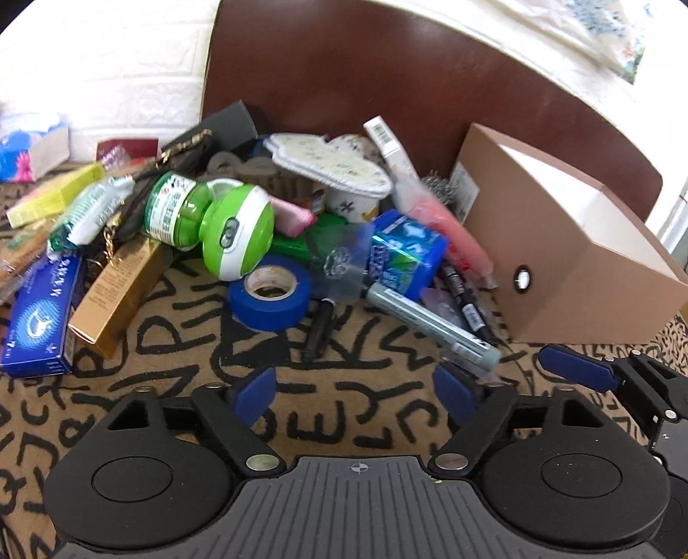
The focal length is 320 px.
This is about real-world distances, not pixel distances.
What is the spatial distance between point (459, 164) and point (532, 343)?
0.831 feet

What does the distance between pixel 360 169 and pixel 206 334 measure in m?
0.155

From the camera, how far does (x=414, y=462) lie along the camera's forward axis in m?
0.061

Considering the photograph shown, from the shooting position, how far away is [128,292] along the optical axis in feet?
0.527

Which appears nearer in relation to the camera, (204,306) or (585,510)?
(585,510)

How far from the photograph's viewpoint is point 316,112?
35.8 cm

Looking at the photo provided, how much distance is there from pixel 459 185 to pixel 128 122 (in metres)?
0.475

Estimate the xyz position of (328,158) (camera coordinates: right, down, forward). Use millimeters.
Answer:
(-22, -107, 241)

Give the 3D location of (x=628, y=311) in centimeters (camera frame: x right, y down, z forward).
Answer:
(29.1, 2.2, 25.1)

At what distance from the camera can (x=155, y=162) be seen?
208mm

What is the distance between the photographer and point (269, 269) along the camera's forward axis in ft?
0.738

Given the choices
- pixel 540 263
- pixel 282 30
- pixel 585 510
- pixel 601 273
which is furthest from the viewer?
pixel 282 30

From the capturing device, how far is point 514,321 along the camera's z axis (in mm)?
267

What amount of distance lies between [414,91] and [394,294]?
0.948ft

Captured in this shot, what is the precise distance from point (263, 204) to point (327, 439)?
139 millimetres

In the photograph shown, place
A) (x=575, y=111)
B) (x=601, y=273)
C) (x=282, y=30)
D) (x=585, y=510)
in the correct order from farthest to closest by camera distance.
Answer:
(x=575, y=111)
(x=282, y=30)
(x=601, y=273)
(x=585, y=510)

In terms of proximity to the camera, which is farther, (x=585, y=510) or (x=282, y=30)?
(x=282, y=30)

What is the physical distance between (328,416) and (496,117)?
0.426 m

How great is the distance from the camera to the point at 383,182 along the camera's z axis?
0.207 metres

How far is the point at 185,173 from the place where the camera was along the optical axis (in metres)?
0.219

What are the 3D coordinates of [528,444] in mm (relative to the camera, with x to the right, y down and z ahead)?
(40, 36, 61)

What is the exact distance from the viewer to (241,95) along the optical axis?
32.9 centimetres

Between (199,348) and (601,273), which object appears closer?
(199,348)
